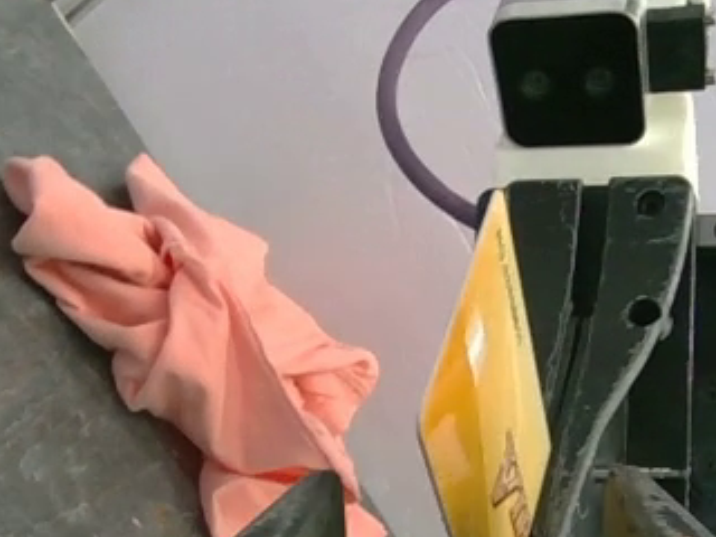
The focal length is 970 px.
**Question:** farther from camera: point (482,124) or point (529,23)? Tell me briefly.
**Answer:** I think point (482,124).

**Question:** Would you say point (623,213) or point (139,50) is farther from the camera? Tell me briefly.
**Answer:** Point (139,50) lies farther out.

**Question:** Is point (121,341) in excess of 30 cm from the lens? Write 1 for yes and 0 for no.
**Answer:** 1

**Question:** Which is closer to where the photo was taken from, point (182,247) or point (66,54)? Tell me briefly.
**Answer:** Point (182,247) is closer to the camera.

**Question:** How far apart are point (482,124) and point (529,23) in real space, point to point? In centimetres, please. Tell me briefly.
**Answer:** My estimate is 48.8 cm.

